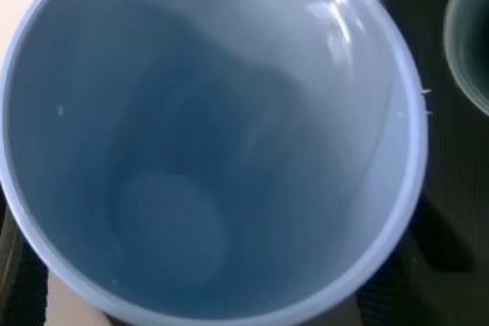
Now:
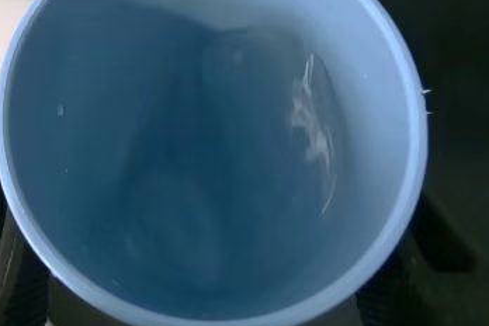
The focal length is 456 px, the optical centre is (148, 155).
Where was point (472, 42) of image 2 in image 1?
out of view
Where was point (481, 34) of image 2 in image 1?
out of view
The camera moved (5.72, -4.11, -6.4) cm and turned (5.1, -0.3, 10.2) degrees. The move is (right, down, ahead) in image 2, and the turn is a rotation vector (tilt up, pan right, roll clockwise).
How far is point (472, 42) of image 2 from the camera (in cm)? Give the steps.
Match in image 1: out of view, so can't triangulate
Depth ≈ 23.0 cm
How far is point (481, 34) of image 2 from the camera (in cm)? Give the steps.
Match in image 1: out of view, so can't triangulate
Depth ≈ 22.7 cm
